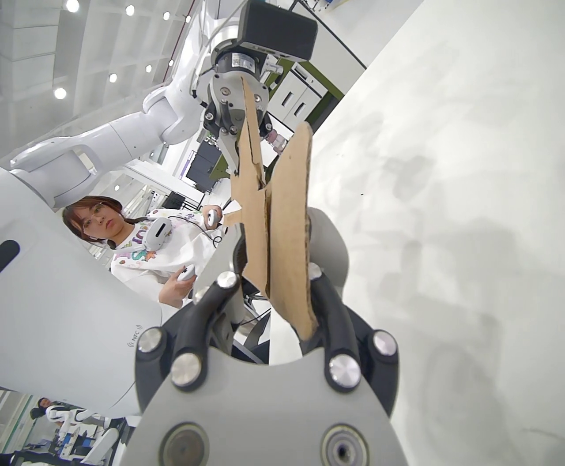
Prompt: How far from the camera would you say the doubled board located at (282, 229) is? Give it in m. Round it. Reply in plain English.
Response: The range from the camera to the doubled board located at (282, 229) is 0.09 m.

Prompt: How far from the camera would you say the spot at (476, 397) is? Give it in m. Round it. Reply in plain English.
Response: The range from the camera to the spot at (476, 397) is 0.13 m.

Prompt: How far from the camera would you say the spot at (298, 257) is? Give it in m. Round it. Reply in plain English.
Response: The range from the camera to the spot at (298, 257) is 0.08 m.

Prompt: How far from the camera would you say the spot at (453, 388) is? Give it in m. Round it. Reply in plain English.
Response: The range from the camera to the spot at (453, 388) is 0.14 m.

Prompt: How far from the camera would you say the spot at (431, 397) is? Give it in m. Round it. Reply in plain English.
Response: The range from the camera to the spot at (431, 397) is 0.15 m.

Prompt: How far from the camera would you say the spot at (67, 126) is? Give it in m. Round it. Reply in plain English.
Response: The range from the camera to the spot at (67, 126) is 4.01 m.

